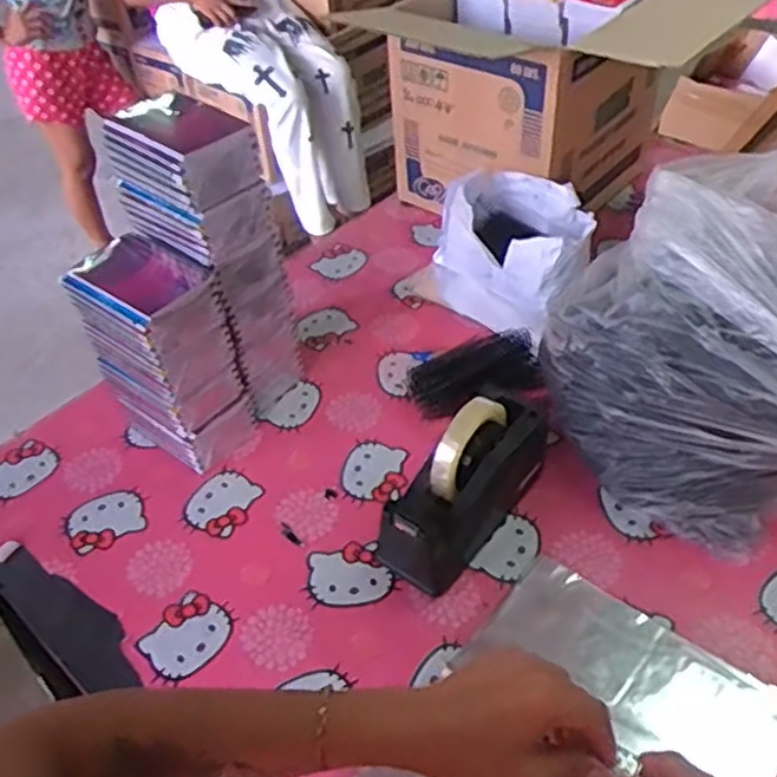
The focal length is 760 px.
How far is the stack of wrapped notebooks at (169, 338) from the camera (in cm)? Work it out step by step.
Edges: (120, 237), (219, 461)
Actual size: about 26.9 cm
Size in pixels = sqrt((219 - 120)^2 + (461 - 237)^2) = 245 px
Depth = focal length * actual size / size in pixels = 760 * 26.9 / 245 = 83.4 cm
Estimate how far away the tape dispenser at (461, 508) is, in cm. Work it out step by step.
Edges: (528, 405), (395, 574)
Actual size: about 21.1 cm
Size in pixels = sqrt((528 - 395)^2 + (574 - 405)^2) = 215 px
Depth = focal length * actual size / size in pixels = 760 * 21.1 / 215 = 74.6 cm
